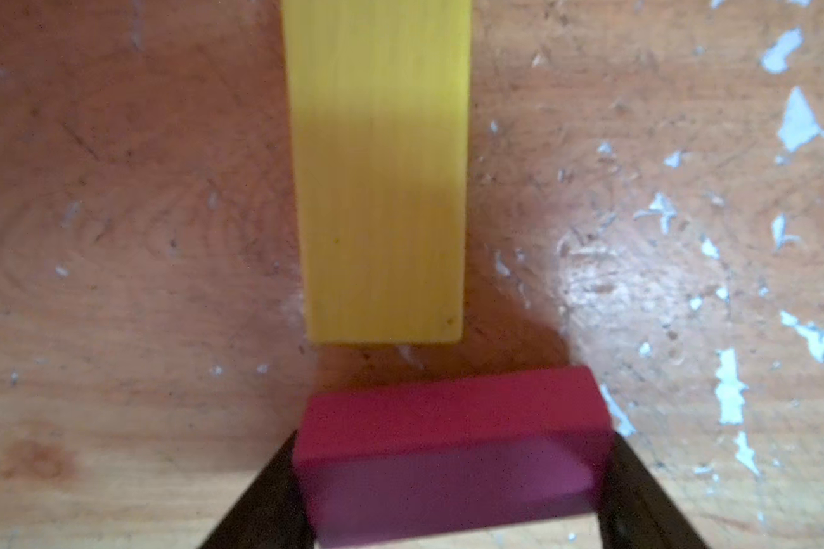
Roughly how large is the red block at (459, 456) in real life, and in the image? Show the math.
Actual size ≈ 5.9 cm
Endpoints: (297, 474), (613, 439)
Size in the image = √((613 - 297)² + (474 - 439)²) = 318 px
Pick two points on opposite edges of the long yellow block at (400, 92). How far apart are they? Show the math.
Actual size ≈ 2.8 cm
Endpoints: (289, 92), (468, 92)
Size in the image = 468 - 289 = 179 px
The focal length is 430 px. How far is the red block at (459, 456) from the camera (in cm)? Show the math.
Depth = focal length · actual size / size in the image = 430 · 5.9 / 318 = 8.0 cm
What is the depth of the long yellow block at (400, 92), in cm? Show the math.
Depth = focal length · actual size / size in the image = 430 · 2.8 / 179 = 6.7 cm
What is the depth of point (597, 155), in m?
0.085
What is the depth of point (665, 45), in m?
0.081
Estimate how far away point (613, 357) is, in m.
0.098
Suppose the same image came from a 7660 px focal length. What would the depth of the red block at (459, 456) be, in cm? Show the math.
Depth = focal length · actual size / size in the image = 7660 · 5.9 / 318 = 142.1 cm
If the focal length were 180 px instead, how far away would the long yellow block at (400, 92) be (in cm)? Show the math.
Depth = focal length · actual size / size in the image = 180 · 2.8 / 179 = 2.8 cm
